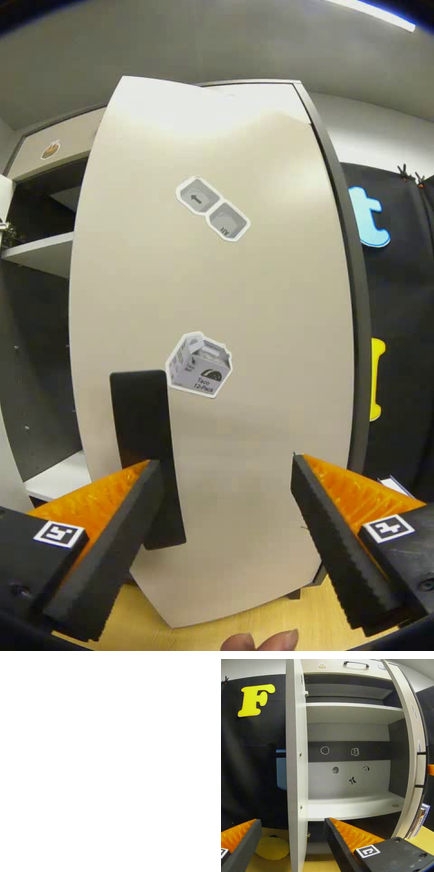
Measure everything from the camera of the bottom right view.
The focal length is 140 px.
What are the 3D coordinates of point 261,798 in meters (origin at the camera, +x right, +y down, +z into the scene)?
(-0.457, 0.281, 0.848)

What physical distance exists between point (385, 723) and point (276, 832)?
1119 mm

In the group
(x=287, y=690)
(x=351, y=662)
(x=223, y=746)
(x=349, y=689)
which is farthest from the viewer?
(x=223, y=746)

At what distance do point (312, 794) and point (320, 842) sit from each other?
0.302m

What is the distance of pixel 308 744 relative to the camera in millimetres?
699

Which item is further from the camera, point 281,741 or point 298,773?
point 281,741

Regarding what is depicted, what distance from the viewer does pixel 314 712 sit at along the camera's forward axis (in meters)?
0.518

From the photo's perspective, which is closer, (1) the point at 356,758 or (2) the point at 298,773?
(2) the point at 298,773

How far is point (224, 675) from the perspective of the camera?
698 mm

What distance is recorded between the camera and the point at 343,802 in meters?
0.640

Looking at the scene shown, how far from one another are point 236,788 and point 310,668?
960 mm

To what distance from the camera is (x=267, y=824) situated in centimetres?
86.5

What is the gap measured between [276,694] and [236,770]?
2.402ft

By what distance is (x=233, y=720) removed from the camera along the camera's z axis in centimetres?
74.6

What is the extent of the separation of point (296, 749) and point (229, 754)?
858 millimetres

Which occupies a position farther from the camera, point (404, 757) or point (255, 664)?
point (255, 664)

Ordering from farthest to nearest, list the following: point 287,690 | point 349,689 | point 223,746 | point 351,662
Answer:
point 223,746 > point 349,689 > point 351,662 > point 287,690

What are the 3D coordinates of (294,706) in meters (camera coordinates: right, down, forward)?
(-0.042, -0.093, 0.165)

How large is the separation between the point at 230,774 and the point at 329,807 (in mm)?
736

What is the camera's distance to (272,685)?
0.830m

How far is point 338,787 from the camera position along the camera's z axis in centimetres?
73.9

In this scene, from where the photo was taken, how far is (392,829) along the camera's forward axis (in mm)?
584

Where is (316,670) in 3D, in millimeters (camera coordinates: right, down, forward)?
(-14, -420, 398)
